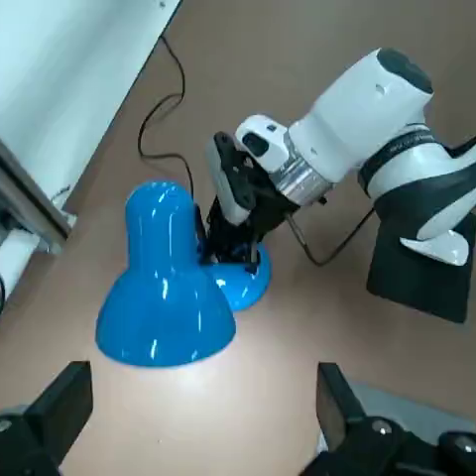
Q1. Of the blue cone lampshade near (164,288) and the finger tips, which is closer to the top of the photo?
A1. the blue cone lampshade near (164,288)

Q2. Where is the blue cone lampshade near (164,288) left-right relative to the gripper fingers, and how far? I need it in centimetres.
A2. 4.1 centimetres left

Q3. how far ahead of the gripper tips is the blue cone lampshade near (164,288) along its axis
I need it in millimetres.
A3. about 134 millimetres

